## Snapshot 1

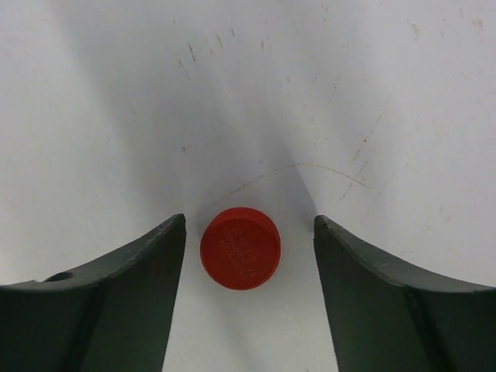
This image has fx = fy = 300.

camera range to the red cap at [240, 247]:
0.143 m
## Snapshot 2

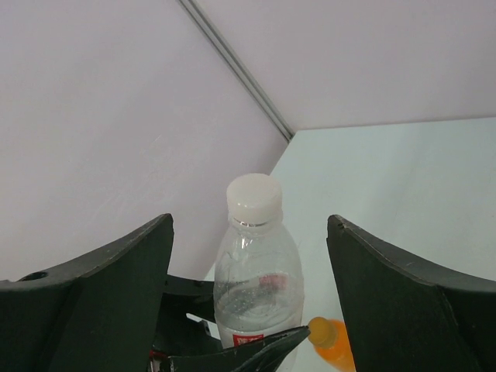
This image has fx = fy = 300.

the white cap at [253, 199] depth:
0.183 m
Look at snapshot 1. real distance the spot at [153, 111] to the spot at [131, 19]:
0.044 m
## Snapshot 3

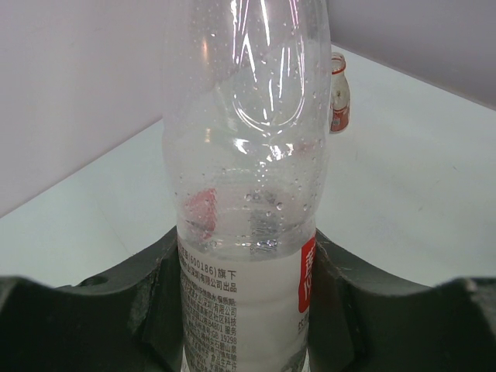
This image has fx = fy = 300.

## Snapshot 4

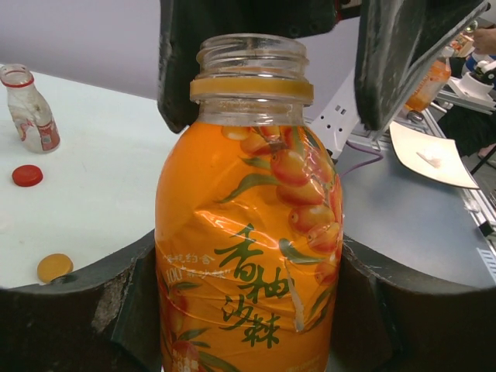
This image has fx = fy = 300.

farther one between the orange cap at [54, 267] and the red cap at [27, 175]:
the red cap
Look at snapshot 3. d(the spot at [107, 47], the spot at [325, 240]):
0.611 m
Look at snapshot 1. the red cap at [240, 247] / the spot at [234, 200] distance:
0.024 m
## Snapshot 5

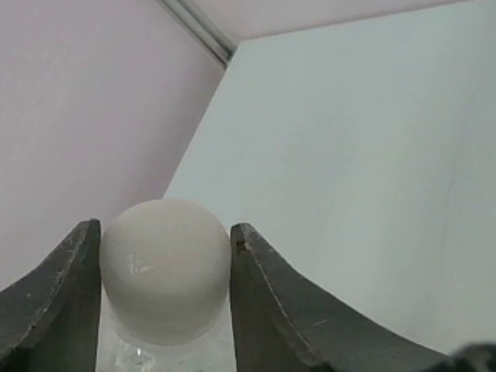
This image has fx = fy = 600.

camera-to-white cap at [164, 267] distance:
0.138 m
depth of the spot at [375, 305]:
0.603 m
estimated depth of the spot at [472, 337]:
0.533 m
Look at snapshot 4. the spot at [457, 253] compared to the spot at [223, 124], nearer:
the spot at [223, 124]
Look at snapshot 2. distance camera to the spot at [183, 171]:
0.849 m
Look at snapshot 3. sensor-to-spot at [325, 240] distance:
0.111 m
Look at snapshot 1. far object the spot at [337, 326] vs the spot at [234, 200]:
the spot at [234, 200]
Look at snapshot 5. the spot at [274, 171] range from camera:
0.794 m
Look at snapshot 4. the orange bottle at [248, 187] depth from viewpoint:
0.087 m
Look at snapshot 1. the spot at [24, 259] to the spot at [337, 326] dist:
0.165 m
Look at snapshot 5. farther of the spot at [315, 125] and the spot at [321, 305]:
the spot at [315, 125]
